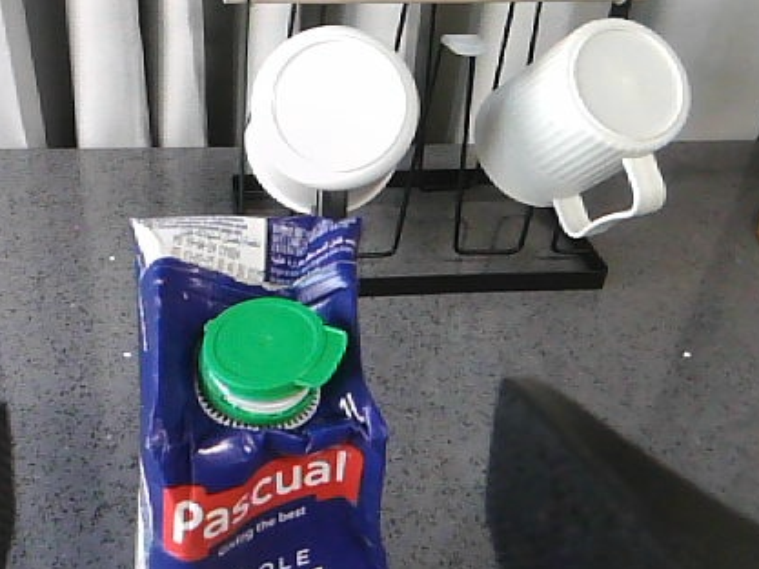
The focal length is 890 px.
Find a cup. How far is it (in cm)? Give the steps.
Position in the image: (586, 115)
Endpoints: (512, 197), (683, 69)
Span in pixels = sqrt((683 - 512)^2 + (197 - 69)^2) = 214 px
Physical span: about 11.5 cm
Depth = focal length * physical span / span in pixels = 890 * 11.5 / 214 = 47.8 cm
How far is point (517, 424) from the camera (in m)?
0.10
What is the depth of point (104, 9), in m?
0.62
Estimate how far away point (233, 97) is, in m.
0.69
